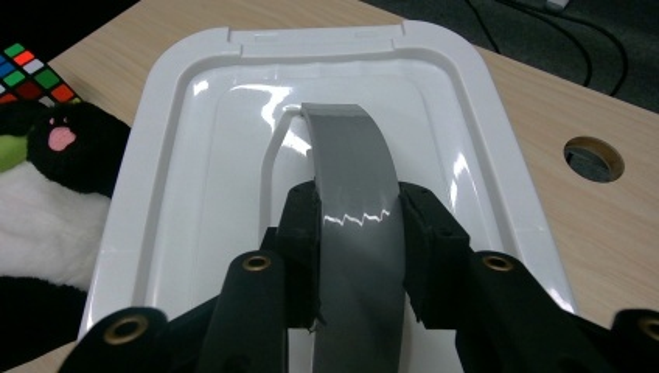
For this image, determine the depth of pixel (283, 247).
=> ~7.5 cm.
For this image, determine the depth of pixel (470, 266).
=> ~7.1 cm.
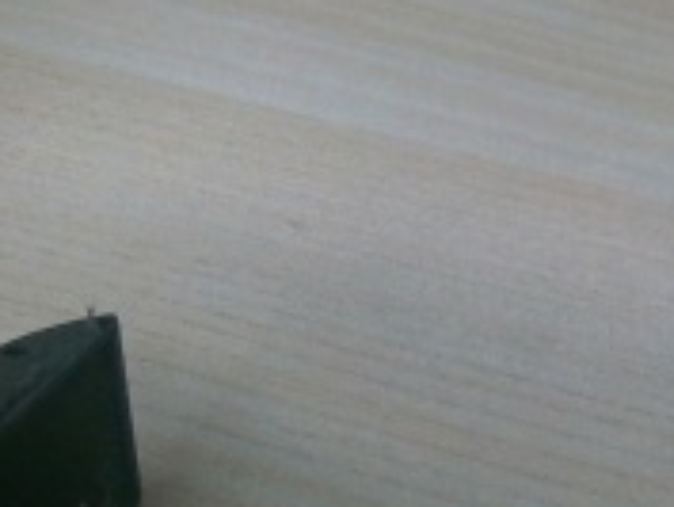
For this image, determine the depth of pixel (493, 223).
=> ~11.5 cm.
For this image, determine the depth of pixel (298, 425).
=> ~10.4 cm.
